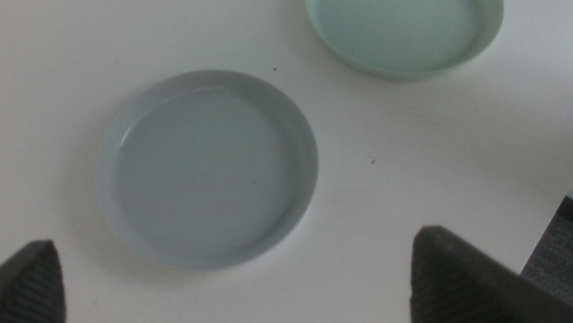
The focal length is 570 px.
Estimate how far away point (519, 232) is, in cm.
44.5
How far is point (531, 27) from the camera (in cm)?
55.9
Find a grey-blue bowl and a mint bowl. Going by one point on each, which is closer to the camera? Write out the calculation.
Grey-blue bowl: at (208, 167), depth ~ 49.9 cm
Mint bowl: at (404, 3), depth ~ 59.1 cm
Comparison: 49.9 < 59.1
Answer: grey-blue bowl
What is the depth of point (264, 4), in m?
0.616
